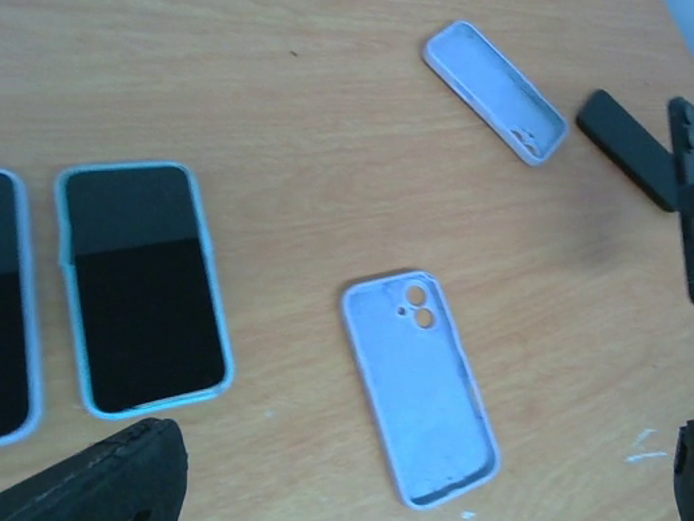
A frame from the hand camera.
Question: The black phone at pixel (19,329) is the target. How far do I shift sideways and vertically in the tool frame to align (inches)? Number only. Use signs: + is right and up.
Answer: [-8.4, -3.0]

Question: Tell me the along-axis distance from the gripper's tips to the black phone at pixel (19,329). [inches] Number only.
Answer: 6.0

